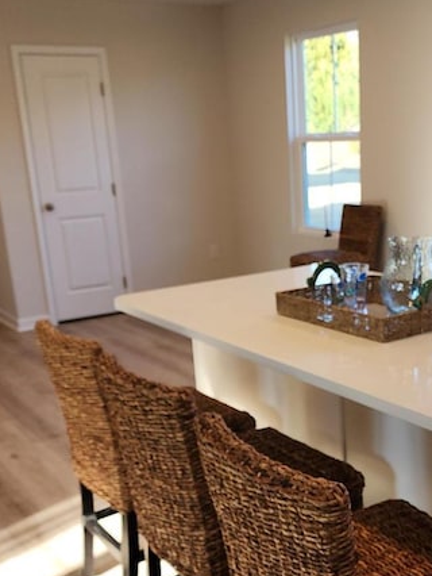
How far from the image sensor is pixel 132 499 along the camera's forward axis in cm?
205

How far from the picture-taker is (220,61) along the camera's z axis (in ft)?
23.4

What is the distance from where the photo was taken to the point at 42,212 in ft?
21.2

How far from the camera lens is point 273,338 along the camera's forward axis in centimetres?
194

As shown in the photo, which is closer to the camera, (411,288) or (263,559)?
(263,559)

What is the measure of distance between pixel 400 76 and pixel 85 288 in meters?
3.20

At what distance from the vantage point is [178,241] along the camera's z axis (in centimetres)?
713

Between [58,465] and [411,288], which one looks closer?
[411,288]

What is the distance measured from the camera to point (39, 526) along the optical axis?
2.96 metres

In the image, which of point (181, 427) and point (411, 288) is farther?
point (411, 288)

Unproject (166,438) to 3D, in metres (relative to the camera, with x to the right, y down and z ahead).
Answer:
(-0.11, 0.33, 1.64)

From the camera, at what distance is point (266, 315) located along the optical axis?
2.21 metres

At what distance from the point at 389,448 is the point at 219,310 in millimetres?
688

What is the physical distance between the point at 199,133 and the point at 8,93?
170cm

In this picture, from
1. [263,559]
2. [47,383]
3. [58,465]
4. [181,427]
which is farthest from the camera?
[47,383]

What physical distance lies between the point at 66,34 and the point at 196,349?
4.43 m

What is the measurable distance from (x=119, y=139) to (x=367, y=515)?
5.55 meters

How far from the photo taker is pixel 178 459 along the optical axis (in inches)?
64.9

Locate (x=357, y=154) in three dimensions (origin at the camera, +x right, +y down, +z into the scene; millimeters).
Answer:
(1081, -1005, 5774)

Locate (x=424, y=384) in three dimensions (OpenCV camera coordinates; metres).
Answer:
(0.42, 0.20, 1.48)

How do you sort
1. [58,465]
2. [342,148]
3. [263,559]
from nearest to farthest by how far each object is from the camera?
[263,559]
[58,465]
[342,148]

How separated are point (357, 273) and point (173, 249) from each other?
5020 millimetres

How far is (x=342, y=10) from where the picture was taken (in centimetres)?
557
